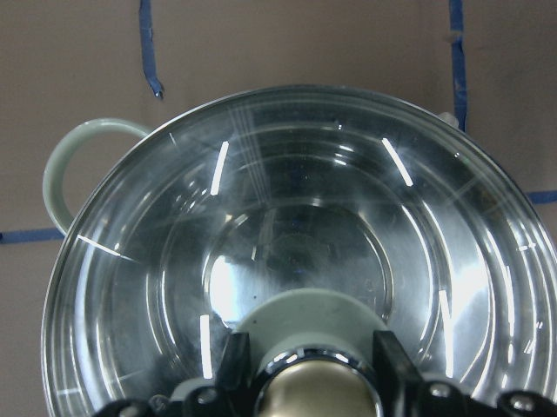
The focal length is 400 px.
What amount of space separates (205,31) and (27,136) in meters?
0.167

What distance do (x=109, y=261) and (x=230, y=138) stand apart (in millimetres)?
90

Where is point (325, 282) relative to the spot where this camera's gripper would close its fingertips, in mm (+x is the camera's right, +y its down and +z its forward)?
(19, -5, 128)

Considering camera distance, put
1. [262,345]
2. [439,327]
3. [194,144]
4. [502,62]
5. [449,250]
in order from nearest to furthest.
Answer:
[262,345] < [194,144] < [449,250] < [439,327] < [502,62]

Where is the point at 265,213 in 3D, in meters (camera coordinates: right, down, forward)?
(-0.012, 0.005, 0.279)

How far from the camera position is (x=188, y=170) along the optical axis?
0.221 m

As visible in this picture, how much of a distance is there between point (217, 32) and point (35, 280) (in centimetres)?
25.1

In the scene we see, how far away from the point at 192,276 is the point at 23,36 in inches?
9.40

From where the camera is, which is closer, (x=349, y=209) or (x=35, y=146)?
(x=349, y=209)

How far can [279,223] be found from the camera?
0.283 m

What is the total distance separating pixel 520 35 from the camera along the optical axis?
0.309m

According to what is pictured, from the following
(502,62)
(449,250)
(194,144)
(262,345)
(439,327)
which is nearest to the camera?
(262,345)

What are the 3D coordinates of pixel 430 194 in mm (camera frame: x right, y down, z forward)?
(83, -7, 226)

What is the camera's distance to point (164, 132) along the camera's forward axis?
0.193 m

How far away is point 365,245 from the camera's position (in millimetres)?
282

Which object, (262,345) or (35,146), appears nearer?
(262,345)

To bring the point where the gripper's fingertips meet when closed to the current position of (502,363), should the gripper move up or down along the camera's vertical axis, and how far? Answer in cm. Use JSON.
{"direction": "down", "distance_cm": 2.1}

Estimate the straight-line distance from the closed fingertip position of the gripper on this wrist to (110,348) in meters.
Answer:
0.112

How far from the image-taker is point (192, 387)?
0.115 m

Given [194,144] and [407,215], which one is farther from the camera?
[407,215]

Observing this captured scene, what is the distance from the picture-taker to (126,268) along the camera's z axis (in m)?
0.220

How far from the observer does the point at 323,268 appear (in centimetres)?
28.8

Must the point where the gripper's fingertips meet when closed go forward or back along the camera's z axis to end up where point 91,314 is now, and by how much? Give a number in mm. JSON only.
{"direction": "forward", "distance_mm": 42}

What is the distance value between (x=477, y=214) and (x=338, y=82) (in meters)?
0.159

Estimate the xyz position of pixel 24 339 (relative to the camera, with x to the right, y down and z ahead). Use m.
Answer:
(-0.217, 0.112, 0.335)

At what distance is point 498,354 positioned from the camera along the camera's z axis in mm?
209

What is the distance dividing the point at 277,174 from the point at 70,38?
211mm
